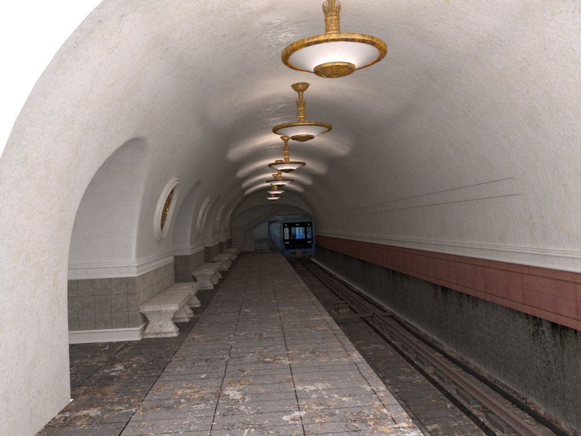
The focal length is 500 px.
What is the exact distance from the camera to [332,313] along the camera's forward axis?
15667 mm

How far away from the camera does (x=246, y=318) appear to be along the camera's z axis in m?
9.19

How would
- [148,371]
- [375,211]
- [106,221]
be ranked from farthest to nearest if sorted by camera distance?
[375,211]
[106,221]
[148,371]

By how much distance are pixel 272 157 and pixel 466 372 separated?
10319 mm

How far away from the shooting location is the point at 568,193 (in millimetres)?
5772

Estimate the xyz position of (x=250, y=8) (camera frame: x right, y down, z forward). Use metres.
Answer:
(-0.41, -2.13, 5.12)

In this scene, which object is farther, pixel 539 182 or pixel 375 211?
pixel 375 211

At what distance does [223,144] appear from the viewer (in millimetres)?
11151

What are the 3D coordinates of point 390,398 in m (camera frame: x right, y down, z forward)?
(0.93, 1.69, 4.70)

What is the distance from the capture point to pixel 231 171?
15.9m

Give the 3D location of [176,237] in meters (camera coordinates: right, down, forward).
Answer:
(-3.11, 0.53, 13.75)

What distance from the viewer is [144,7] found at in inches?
158

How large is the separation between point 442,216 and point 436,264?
121cm

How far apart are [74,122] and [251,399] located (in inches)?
119

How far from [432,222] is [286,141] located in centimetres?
464

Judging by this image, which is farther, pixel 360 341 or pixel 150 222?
pixel 360 341

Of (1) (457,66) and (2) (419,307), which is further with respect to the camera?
(2) (419,307)

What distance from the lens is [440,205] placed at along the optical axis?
9.85 metres

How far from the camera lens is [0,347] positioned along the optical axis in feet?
12.3

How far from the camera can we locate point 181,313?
9.12 metres

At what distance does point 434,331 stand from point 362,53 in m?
8.09

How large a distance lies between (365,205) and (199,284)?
749 cm

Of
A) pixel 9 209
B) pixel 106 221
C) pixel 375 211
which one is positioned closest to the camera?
pixel 9 209
